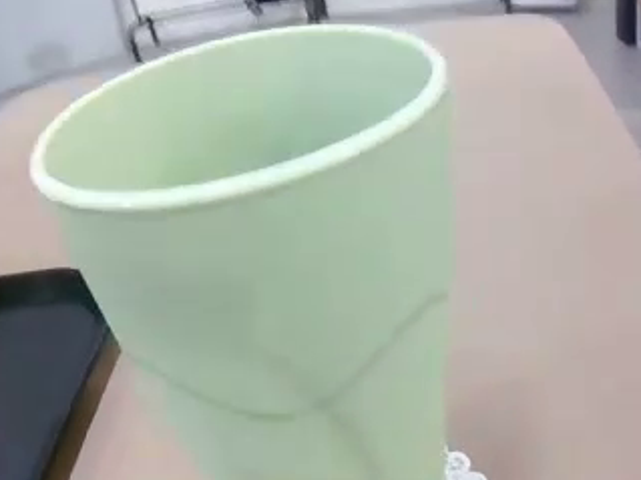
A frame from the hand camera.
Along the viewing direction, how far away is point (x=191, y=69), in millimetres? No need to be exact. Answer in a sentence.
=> The photo places point (x=191, y=69) at a depth of 180 mm.
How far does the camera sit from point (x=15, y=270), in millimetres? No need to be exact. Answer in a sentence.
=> The distance between the lens and point (x=15, y=270) is 436 mm.
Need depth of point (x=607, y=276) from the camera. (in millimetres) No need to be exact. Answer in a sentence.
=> The depth of point (x=607, y=276) is 325 mm.
